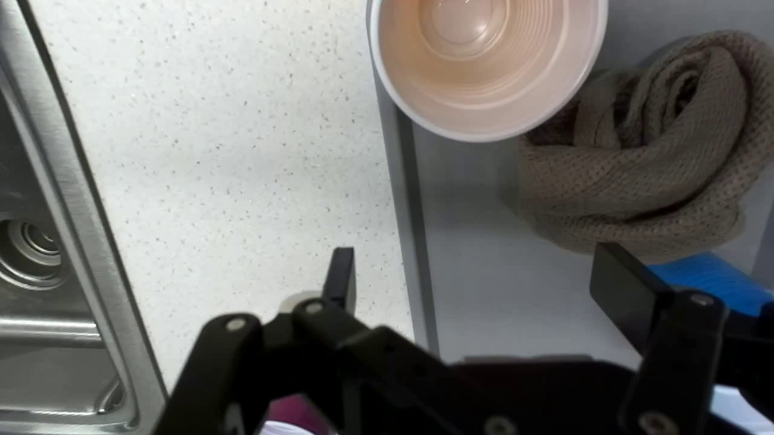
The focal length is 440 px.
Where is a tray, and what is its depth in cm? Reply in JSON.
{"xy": [478, 290], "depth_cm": 38.9}
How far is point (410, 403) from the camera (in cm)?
7.9
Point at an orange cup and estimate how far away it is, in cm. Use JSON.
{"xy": [484, 79], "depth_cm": 25.5}
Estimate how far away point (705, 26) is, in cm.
28.1
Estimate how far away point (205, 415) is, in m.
0.079
